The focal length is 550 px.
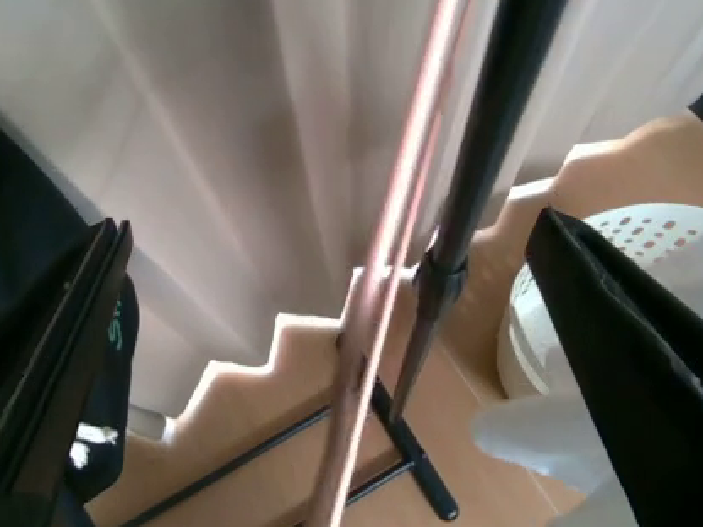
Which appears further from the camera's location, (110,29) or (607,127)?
(607,127)

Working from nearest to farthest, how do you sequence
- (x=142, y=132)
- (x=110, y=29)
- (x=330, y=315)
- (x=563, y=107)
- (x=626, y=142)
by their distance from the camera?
(x=110, y=29) → (x=142, y=132) → (x=563, y=107) → (x=330, y=315) → (x=626, y=142)

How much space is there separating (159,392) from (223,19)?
74.1 centimetres

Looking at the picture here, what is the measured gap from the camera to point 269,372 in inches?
47.12

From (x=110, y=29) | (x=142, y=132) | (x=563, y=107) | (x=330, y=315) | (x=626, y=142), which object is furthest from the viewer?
(x=626, y=142)

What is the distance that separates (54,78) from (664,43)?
3.247ft

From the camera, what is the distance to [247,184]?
697 mm

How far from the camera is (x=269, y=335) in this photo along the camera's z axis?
44.84 inches

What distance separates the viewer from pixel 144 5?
42.0cm

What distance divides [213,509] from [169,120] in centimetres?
84.1

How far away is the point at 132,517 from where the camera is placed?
1075mm

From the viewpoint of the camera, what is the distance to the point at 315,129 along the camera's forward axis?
2.045ft

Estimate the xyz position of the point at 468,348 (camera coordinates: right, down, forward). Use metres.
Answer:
(0.245, 0.180, 1.213)

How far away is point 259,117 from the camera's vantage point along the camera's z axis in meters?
0.57

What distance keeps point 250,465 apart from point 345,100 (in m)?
0.77

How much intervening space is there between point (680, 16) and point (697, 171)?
0.54 m

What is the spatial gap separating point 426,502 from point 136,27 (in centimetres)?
97.4

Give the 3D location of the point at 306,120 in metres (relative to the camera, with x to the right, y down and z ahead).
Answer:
(-0.048, -0.152, 0.588)

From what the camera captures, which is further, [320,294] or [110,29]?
[320,294]

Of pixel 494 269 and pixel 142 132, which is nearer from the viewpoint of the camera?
pixel 142 132

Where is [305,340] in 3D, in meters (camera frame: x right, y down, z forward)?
(-0.104, 0.168, 1.226)

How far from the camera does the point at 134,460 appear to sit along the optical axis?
1116 millimetres

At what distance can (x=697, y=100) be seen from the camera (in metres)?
1.40
